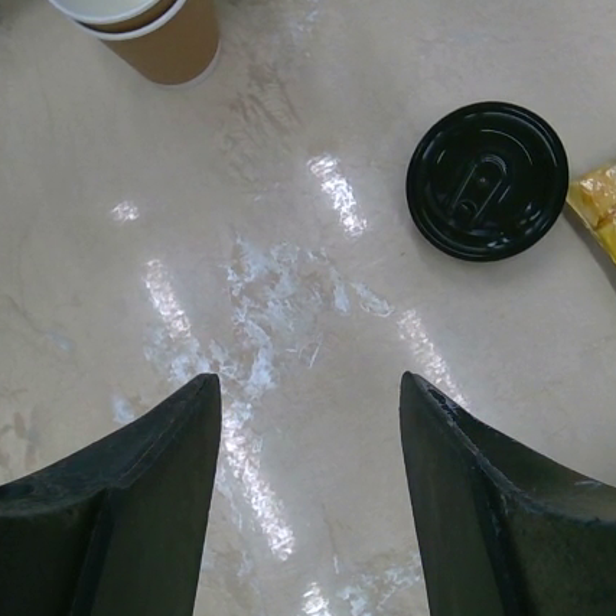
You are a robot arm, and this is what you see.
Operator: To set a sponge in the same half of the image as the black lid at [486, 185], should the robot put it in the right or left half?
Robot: Right.
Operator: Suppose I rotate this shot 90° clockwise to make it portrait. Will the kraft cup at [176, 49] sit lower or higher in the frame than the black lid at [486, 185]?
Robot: Higher.
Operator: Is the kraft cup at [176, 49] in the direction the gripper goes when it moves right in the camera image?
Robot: No.
